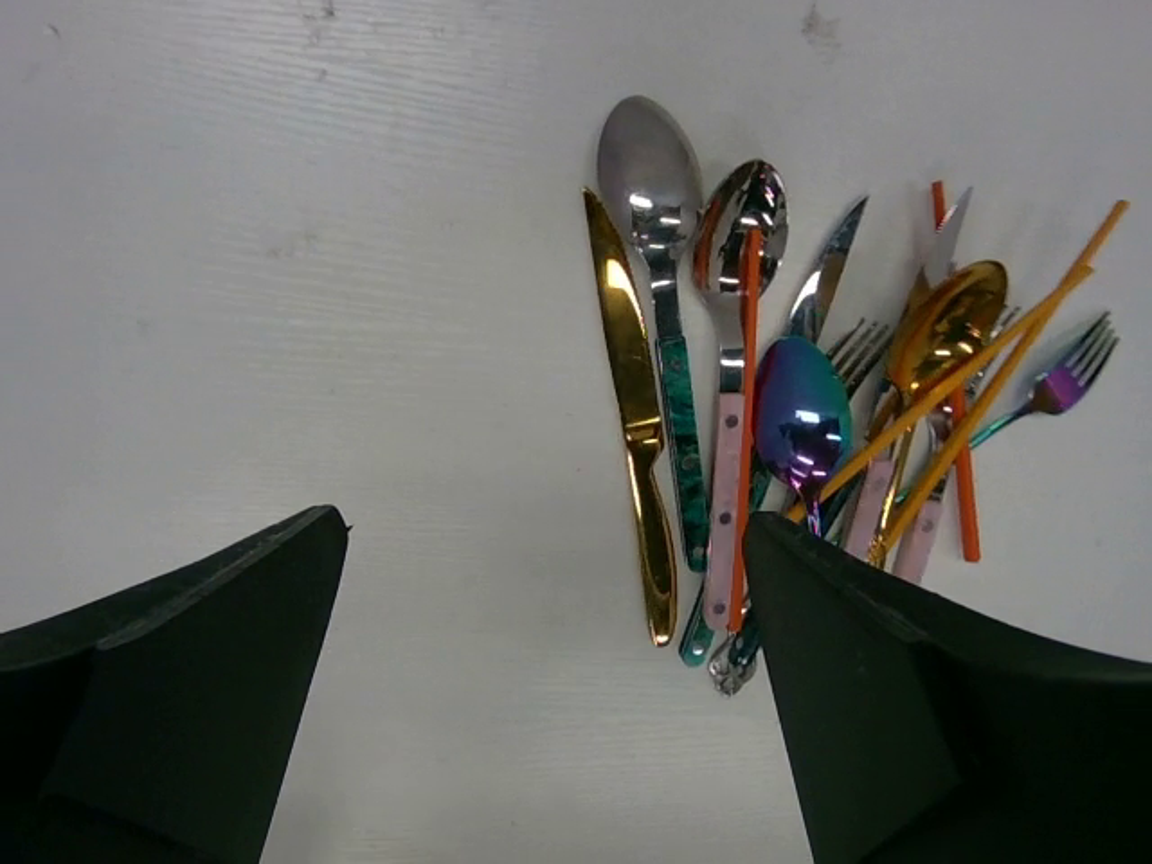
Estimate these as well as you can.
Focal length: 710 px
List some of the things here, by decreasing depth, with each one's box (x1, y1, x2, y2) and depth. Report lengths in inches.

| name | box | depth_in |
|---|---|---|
| silver fork | [707, 319, 891, 697] | 14.1 |
| silver fork | [891, 306, 1021, 583] | 13.8 |
| orange stick | [932, 180, 981, 563] | 13.4 |
| silver knife | [844, 187, 972, 560] | 12.7 |
| silver knife | [679, 196, 868, 666] | 12.2 |
| gold knife | [583, 189, 677, 646] | 11.9 |
| orange stick | [729, 229, 761, 632] | 11.3 |
| silver spoon with green handle | [598, 95, 709, 572] | 11.1 |
| silver spoon with pink handle | [693, 160, 788, 632] | 10.9 |
| gold spoon | [869, 261, 1008, 567] | 10.6 |

